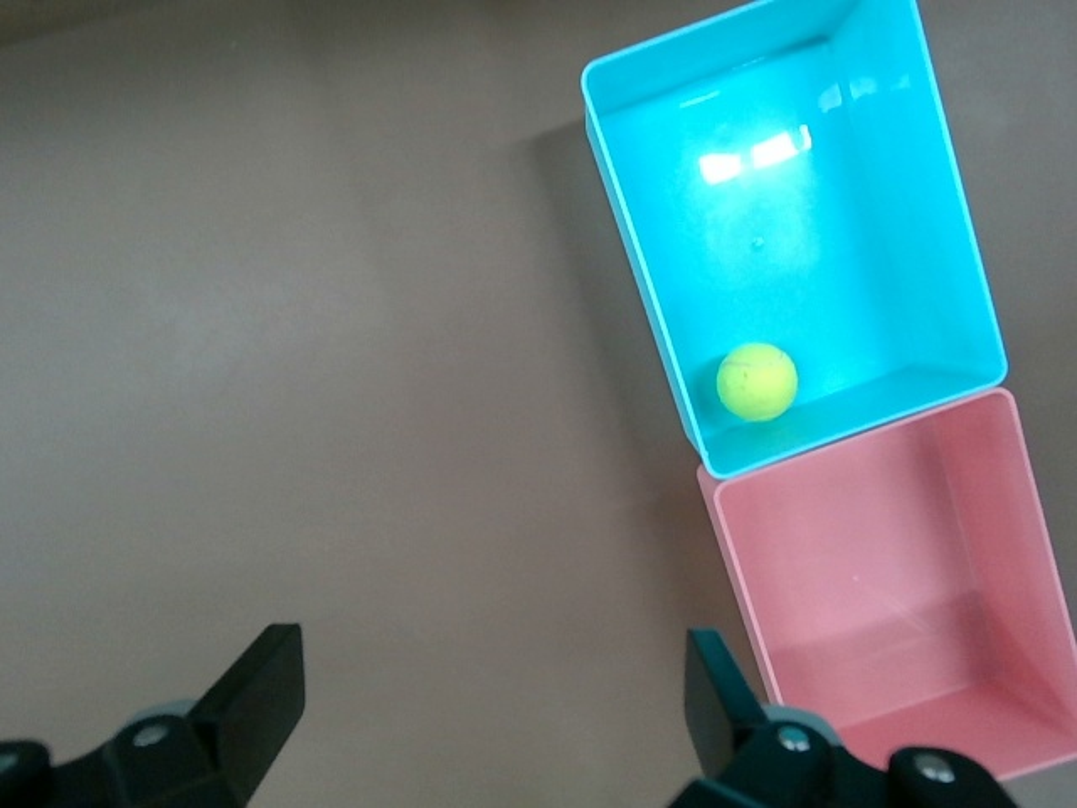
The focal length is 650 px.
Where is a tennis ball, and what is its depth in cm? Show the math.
Position in the image: (758, 374)
Opposite edges: (717, 382), (796, 382)
Size in pixels = 796 − 717 = 79 px
Real size ≈ 6.4 cm
Distance = focal length × real size ÷ size in pixels = 650 × 6.4 ÷ 79 = 52.7 cm
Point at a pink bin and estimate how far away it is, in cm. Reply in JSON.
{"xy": [887, 551], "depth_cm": 61.0}
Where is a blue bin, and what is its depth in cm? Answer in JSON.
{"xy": [771, 147], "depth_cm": 56.5}
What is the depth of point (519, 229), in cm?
57.0
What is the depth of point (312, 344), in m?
0.581
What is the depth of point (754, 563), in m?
0.610
